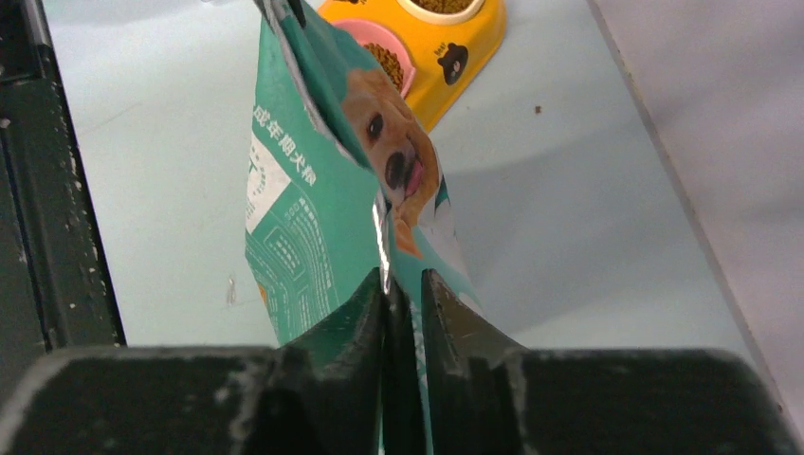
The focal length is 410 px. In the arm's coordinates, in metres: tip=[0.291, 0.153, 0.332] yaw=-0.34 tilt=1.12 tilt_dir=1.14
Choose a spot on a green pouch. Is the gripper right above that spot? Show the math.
Green pouch: pixel (350, 210)
Where the gripper would land: (355, 308)
Error right in the picture ≈ -0.019 m
Error up in the picture ≈ 0.030 m
Picture right, in the arm's axes = (cos(yaw), sin(yaw)) = (cos(-0.34), sin(-0.34)) = (0.943, -0.333)
Picture up, in the arm's axes = (-sin(yaw), cos(yaw)) = (0.333, 0.943)
Move = error right · picture right + error up · picture up = -0.019 · (0.943, -0.333) + 0.030 · (0.333, 0.943) = (-0.008, 0.035) m
New position = tip + move = (0.291, 0.153) + (-0.008, 0.035) = (0.283, 0.188) m
Distance to move = √((-0.008)² + 0.035²) = 0.036 m
Lined up (within 0.02 m)? 0.036 ≥ 0.02, so no
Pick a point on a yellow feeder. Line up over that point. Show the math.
Yellow feeder: pixel (450, 42)
Where the gripper would land: (355, 308)
Error right in the picture ≈ 0.108 m
Error up in the picture ≈ 0.321 m
Picture right, in the arm's axes = (cos(yaw), sin(yaw)) = (cos(-0.34), sin(-0.34)) = (0.943, -0.333)
Picture up, in the arm's axes = (-sin(yaw), cos(yaw)) = (0.333, 0.943)
Move = error right · picture right + error up · picture up = 0.108 · (0.943, -0.333) + 0.321 · (0.333, 0.943) = (0.209, 0.267) m
New position = tip + move = (0.291, 0.153) + (0.209, 0.267) = (0.500, 0.420) m
Distance to move = √(0.209² + 0.267²) = 0.339 m
Lined up before the move (within 0.02 m)? 0.339 ≥ 0.02, so no
